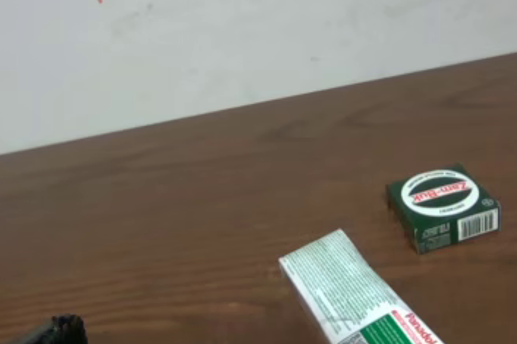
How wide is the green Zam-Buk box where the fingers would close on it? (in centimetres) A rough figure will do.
7 centimetres.
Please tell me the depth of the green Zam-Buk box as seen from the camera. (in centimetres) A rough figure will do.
34 centimetres.
